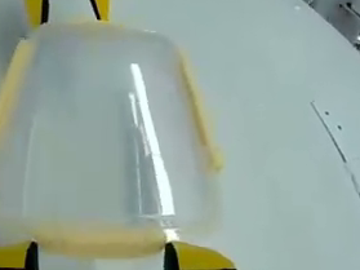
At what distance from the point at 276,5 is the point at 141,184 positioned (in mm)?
841

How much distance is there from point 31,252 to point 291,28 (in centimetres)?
78.1

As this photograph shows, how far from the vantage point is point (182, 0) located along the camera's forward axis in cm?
56.5

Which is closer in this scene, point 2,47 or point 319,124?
point 2,47

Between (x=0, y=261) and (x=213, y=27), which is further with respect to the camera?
(x=213, y=27)

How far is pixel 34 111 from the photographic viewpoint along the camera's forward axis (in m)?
0.246

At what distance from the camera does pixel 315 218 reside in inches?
10.91

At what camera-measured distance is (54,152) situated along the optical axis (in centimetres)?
22.7

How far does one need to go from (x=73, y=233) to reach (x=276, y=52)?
529 millimetres

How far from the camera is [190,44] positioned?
42.8 cm

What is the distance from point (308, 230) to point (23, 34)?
44.9 cm

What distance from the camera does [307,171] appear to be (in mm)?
322

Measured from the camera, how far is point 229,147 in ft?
0.990

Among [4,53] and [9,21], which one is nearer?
[4,53]

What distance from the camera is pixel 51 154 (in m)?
0.224

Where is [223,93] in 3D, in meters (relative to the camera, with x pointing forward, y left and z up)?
(0.365, -0.061, 0.054)

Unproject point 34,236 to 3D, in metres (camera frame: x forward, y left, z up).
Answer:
(0.107, 0.064, -0.049)

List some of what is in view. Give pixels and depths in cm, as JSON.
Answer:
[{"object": "box", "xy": [93, 136], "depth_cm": 25.3}]
